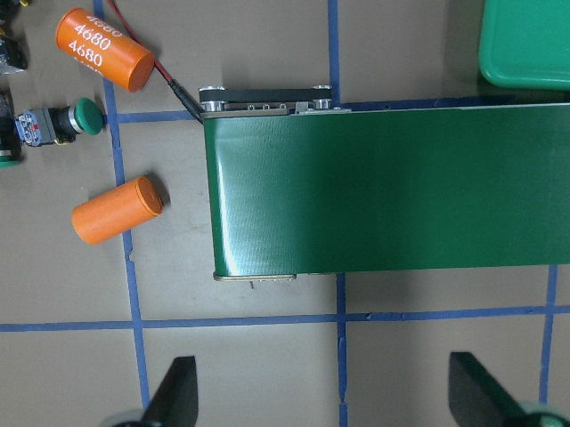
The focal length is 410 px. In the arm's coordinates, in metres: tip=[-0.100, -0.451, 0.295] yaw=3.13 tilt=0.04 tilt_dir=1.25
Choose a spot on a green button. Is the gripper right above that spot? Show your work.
Green button: at (87, 113)
Spot straight below the gripper: (305, 239)
Gap right in the image: about -0.219 m
Gap up in the image: about 0.124 m
Image right, in the arm's axes = (cos(yaw), sin(yaw)) = (cos(3.13), sin(3.13)) = (-1.000, 0.012)
Image up, in the arm's axes = (-sin(yaw), cos(yaw)) = (-0.012, -1.000)
Move = gap right * image right + gap up * image up = -0.219 * (-1.000, 0.012) + 0.124 * (-0.012, -1.000) = (0.218, -0.127) m
Target = tip + move = (-0.100, -0.451) + (0.218, -0.127) = (0.118, -0.578) m
Distance to move = sqrt(0.218^2 + (-0.127)^2) = 0.252 m
Lined up (within 0.02 m)? 0.252 >= 0.02, so no
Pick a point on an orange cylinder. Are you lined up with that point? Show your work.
Orange cylinder: at (100, 46)
Spot straight below the gripper: (305, 239)
Gap right in the image: about -0.191 m
Gap up in the image: about 0.184 m
Image right, in the arm's axes = (cos(yaw), sin(yaw)) = (cos(3.13), sin(3.13)) = (-1.000, 0.012)
Image up, in the arm's axes = (-sin(yaw), cos(yaw)) = (-0.012, -1.000)
Move = gap right * image right + gap up * image up = -0.191 * (-1.000, 0.012) + 0.184 * (-0.012, -1.000) = (0.189, -0.186) m
Target = tip + move = (-0.100, -0.451) + (0.189, -0.186) = (0.089, -0.637) m
Distance to move = sqrt(0.189^2 + (-0.186)^2) = 0.265 m
Lined up (within 0.02 m)? 0.265 >= 0.02, so no
